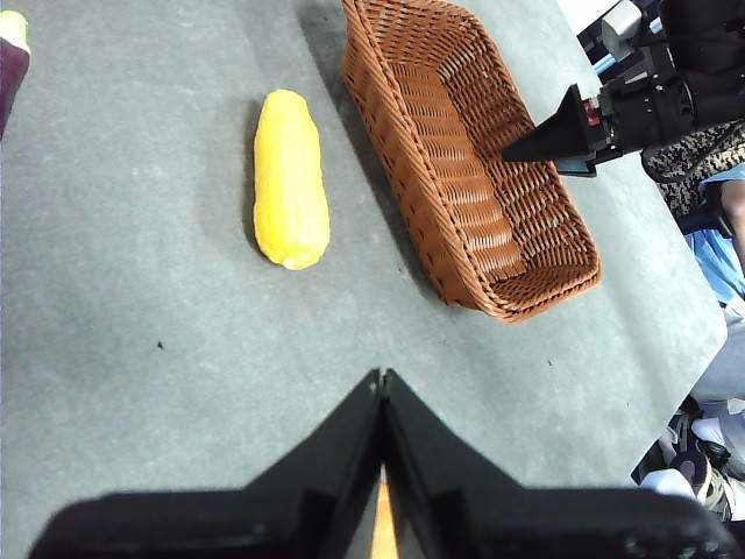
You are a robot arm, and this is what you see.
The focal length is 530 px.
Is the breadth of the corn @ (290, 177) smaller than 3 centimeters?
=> nope
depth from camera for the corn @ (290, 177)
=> 12.9 inches
